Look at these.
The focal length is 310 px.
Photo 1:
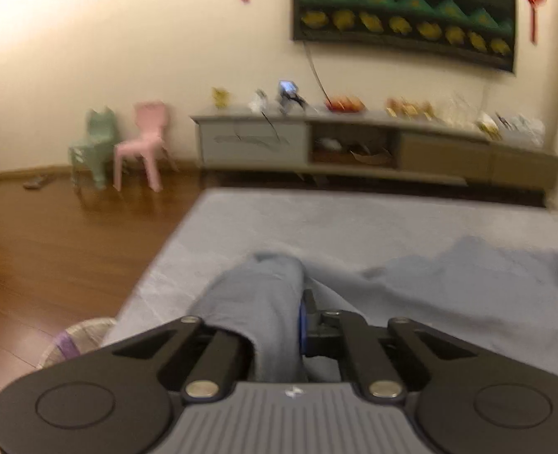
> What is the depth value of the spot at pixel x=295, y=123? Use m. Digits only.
1.53
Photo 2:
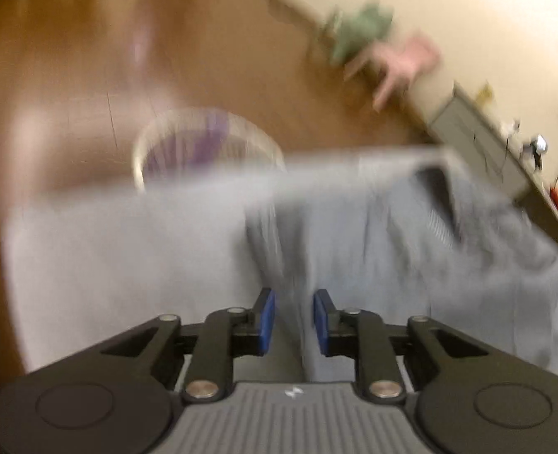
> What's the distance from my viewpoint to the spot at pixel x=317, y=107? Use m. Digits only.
1.40
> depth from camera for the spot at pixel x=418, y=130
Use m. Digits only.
1.82
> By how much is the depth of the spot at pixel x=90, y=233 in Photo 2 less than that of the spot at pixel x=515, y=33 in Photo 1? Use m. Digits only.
1.02
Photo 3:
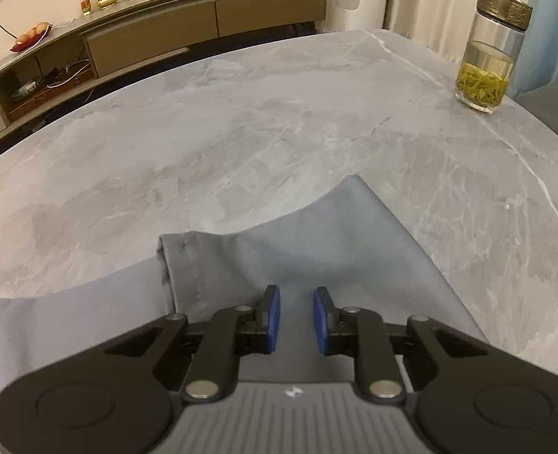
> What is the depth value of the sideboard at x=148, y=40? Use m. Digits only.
1.06
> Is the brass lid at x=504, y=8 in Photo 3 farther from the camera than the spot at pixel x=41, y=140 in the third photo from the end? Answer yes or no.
No.
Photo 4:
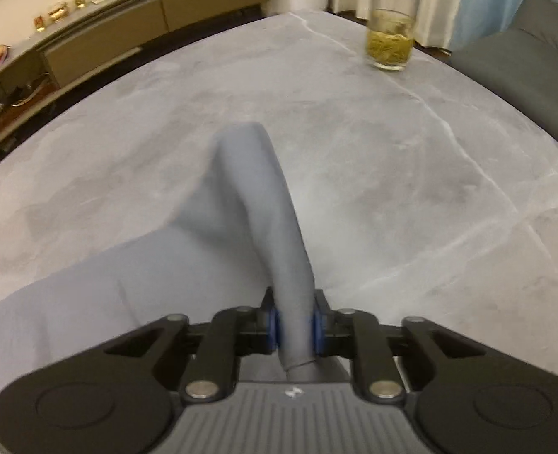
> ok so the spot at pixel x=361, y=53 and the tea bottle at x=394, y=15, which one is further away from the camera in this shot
spot at pixel x=361, y=53
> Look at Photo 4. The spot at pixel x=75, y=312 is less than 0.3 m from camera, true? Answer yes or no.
Yes.
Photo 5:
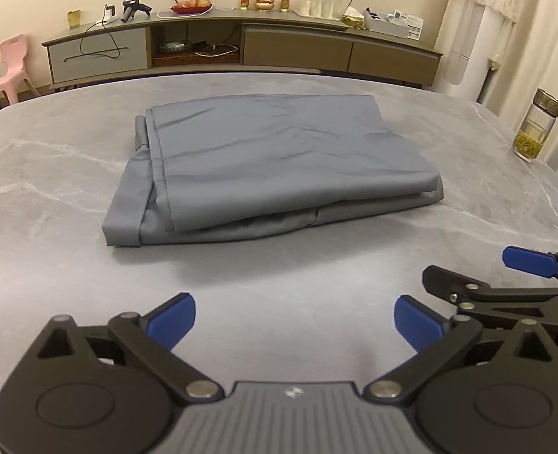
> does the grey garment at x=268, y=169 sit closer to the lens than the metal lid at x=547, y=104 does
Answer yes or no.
Yes.
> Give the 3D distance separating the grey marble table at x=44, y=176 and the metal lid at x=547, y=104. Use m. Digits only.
0.85
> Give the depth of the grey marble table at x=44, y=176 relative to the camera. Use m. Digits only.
0.32
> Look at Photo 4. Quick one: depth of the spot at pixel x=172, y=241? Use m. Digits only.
0.23
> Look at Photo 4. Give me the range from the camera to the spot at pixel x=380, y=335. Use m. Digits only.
0.09
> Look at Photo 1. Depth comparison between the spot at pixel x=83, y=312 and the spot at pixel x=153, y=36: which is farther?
spot at pixel x=153, y=36
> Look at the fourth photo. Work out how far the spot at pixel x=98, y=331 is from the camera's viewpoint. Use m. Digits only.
0.19
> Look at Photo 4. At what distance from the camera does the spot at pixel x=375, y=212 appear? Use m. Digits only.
0.24
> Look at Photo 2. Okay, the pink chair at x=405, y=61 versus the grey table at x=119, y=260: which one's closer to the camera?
grey table
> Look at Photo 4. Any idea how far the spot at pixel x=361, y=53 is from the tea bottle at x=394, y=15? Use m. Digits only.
0.10
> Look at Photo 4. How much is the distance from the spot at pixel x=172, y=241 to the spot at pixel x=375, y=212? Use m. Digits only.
0.16
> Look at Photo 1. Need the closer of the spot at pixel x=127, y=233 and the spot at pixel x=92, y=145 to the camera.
spot at pixel x=127, y=233
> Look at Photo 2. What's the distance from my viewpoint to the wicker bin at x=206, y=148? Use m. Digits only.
0.59
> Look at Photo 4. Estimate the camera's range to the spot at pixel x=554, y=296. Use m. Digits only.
0.18
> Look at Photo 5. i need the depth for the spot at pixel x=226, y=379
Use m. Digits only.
0.19
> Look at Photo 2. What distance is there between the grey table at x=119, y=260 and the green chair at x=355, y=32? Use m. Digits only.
2.12
